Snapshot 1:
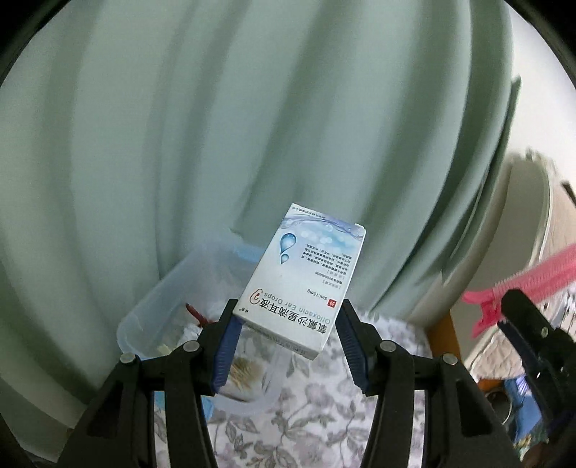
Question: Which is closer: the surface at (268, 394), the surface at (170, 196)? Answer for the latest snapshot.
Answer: surface at (268, 394)

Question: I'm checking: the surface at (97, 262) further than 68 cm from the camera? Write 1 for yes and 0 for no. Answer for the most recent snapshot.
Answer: 0

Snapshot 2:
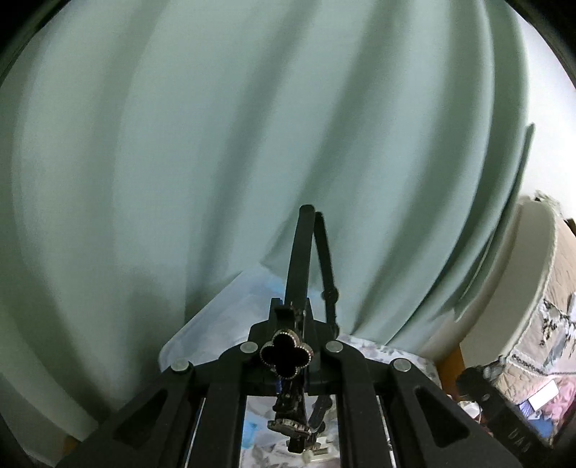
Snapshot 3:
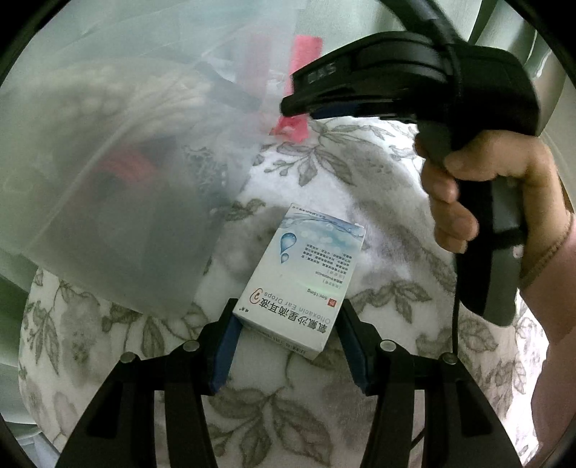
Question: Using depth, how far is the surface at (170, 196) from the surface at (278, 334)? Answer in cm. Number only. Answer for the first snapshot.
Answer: 41.6

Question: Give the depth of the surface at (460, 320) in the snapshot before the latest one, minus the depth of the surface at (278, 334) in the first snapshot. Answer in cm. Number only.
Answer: 34.8

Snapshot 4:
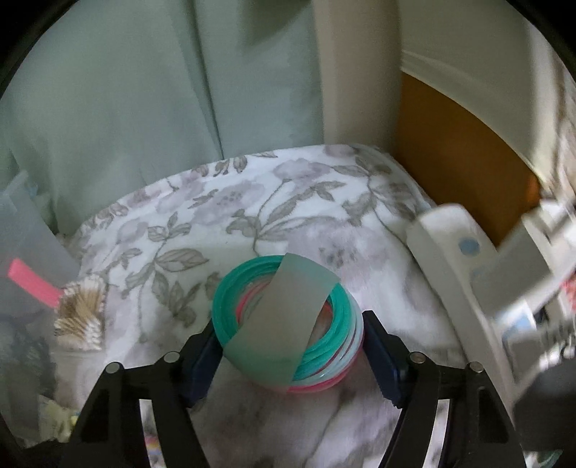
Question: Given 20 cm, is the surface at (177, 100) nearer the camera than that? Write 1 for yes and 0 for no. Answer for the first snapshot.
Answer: 0

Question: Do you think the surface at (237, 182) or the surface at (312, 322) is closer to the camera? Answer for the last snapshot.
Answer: surface at (312, 322)

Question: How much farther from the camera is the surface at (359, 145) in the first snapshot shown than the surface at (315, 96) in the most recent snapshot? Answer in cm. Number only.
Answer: 16.1

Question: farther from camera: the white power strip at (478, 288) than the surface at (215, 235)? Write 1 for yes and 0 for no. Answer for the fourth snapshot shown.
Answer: 0

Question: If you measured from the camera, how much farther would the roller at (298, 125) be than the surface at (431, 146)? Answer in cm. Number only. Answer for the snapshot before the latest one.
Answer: 9.9

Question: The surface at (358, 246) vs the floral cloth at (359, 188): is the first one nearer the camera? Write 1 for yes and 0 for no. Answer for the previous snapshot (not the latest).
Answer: 1

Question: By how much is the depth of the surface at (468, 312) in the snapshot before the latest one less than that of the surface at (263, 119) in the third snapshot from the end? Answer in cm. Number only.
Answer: 22.9

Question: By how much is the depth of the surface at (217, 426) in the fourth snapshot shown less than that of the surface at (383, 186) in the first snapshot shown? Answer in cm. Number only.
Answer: 32.5

